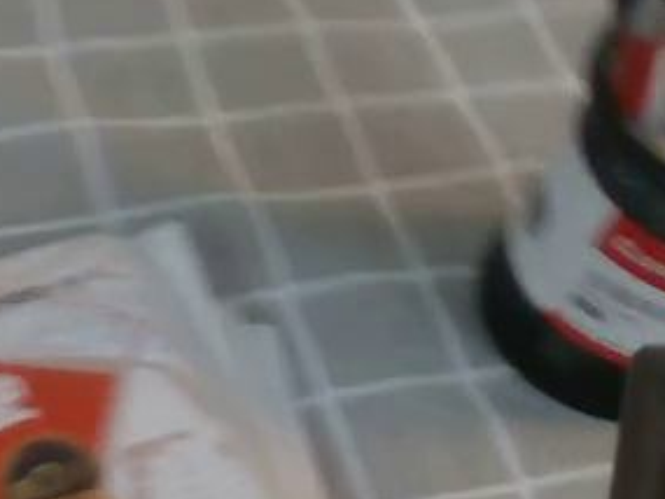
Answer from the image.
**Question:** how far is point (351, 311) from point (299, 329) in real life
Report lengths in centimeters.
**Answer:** Approx. 1.9 centimeters

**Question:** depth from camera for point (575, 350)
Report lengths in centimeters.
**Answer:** Approx. 42.2 centimeters

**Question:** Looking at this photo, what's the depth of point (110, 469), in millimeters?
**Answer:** Approx. 344 millimeters

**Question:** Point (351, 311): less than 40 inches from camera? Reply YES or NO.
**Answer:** YES

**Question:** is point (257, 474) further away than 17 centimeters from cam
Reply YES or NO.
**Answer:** YES

